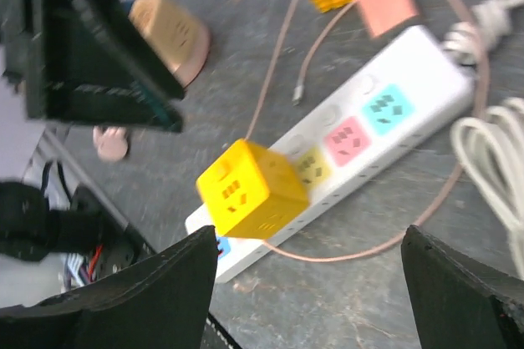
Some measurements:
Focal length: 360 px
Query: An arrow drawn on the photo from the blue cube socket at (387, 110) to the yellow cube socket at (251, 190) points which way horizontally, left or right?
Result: left
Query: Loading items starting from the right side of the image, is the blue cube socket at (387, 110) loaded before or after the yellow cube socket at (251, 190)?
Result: before
